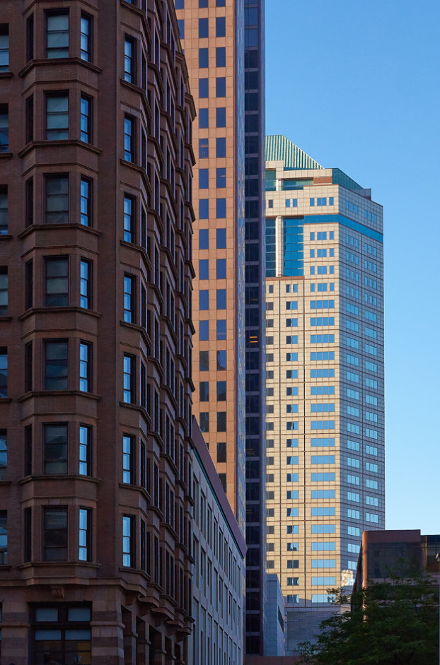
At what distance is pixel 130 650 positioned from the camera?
51.5 metres

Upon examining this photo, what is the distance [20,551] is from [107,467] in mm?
5239

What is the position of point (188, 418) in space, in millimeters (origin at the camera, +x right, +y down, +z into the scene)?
(-2122, 5769, 79326)

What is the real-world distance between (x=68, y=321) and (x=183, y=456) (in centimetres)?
2611

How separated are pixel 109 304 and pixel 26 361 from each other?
4580 mm

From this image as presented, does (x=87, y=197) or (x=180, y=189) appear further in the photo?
(x=180, y=189)

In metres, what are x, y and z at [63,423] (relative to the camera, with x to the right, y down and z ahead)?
(-6.75, 3.93, 50.70)

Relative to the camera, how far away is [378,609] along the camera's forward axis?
64.9 metres

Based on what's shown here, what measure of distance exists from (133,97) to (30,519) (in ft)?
67.9

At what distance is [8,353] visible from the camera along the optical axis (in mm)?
52169

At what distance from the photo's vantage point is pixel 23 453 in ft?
166

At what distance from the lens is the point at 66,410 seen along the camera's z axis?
5070cm

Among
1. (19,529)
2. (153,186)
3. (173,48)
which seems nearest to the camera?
(19,529)

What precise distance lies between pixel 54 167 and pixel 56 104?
3266mm

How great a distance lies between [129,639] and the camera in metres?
51.8

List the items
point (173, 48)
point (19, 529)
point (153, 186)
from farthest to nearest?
1. point (173, 48)
2. point (153, 186)
3. point (19, 529)

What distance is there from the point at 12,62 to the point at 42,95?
2.72 m

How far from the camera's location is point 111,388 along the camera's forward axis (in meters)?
52.5

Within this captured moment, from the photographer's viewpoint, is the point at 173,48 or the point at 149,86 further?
the point at 173,48

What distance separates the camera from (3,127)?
180ft

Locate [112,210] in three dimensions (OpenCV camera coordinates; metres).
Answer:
(-4.93, -5.63, 54.29)

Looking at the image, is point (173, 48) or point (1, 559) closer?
point (1, 559)

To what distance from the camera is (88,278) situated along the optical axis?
53165 mm
